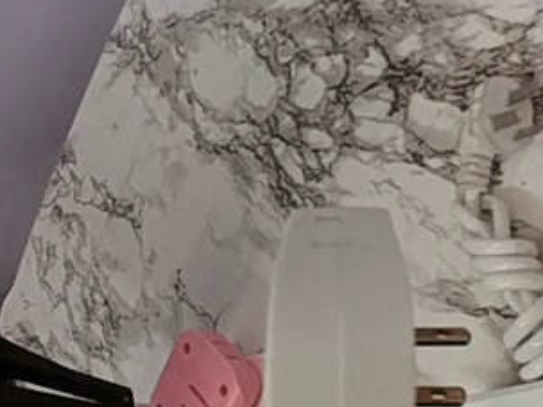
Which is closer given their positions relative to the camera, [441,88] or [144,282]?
[441,88]

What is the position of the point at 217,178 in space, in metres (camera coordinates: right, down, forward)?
(-0.035, -0.016, 0.398)

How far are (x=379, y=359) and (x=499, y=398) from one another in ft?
0.555

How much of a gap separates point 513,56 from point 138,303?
11.72 inches

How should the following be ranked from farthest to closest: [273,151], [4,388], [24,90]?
[24,90] → [273,151] → [4,388]

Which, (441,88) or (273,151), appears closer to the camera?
(441,88)

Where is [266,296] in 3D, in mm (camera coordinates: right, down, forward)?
(-3, 52, 345)

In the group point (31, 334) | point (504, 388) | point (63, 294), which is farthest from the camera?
point (31, 334)

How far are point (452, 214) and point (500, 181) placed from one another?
2.7 centimetres

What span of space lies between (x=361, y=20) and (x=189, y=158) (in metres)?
0.157

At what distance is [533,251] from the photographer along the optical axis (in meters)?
0.225

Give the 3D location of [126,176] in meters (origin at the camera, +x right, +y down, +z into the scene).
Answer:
(-0.115, -0.020, 0.481)

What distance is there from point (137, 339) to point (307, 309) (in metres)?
0.379

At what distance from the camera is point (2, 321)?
1.984 ft

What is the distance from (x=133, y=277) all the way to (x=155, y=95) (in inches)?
5.60

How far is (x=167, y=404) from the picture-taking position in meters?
0.314

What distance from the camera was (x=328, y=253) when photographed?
0.076m

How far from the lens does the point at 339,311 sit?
0.067 metres

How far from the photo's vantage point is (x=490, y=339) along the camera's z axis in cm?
24.7

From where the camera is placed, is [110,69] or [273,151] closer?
[273,151]

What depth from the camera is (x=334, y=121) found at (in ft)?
1.107

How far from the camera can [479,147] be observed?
0.824ft

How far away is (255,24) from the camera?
0.408 m
